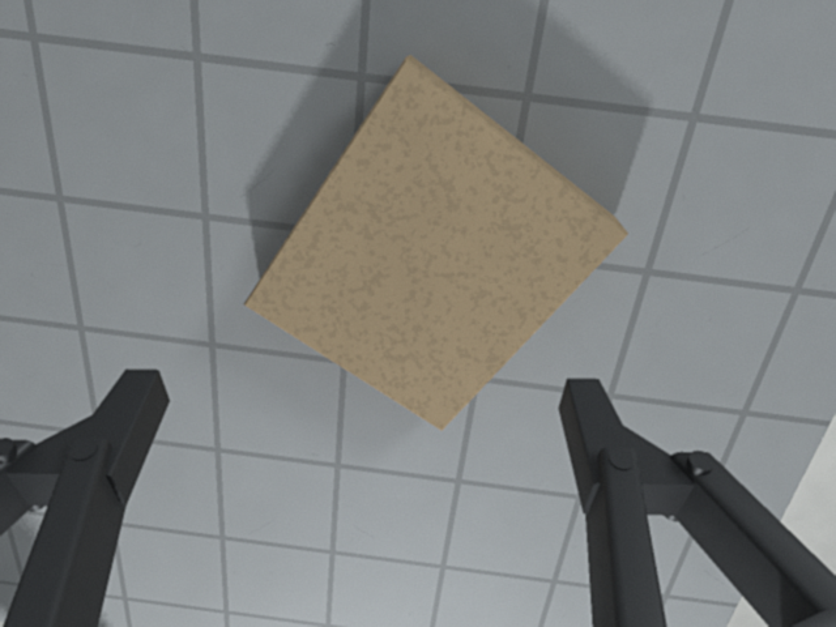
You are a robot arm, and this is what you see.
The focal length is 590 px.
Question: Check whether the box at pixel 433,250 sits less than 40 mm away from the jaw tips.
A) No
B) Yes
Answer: A

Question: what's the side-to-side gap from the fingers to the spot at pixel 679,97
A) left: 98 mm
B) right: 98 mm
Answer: B

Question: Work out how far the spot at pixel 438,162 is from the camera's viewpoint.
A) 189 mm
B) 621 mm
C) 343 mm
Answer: A

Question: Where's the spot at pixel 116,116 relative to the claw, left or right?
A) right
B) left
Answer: B

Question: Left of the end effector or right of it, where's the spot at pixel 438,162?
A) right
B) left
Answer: A

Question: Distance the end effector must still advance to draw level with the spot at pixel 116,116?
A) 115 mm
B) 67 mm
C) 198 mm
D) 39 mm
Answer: A

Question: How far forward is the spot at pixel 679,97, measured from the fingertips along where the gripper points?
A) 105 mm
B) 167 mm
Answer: A

